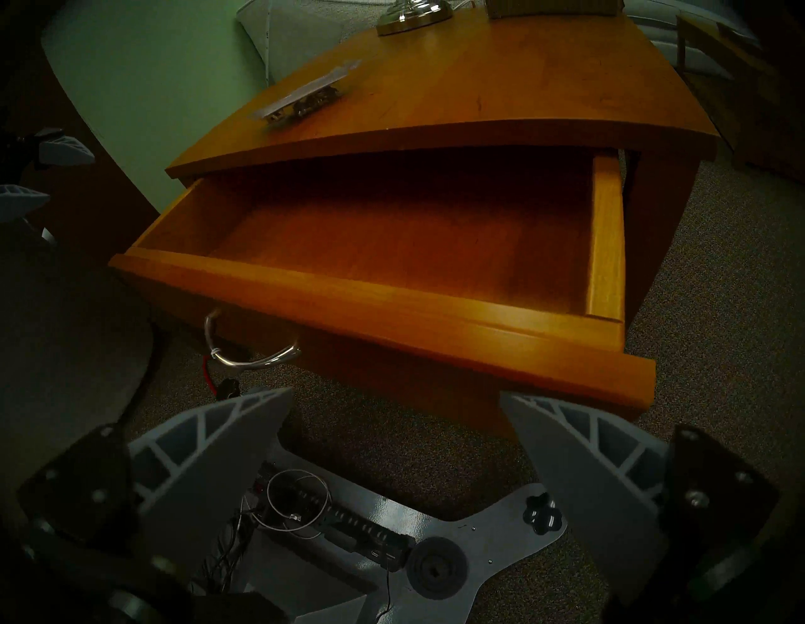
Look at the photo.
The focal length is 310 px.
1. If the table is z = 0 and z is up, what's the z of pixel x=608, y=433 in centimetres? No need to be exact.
Approximately 0 cm.
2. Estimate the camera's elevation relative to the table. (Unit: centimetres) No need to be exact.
Approximately 8 cm.
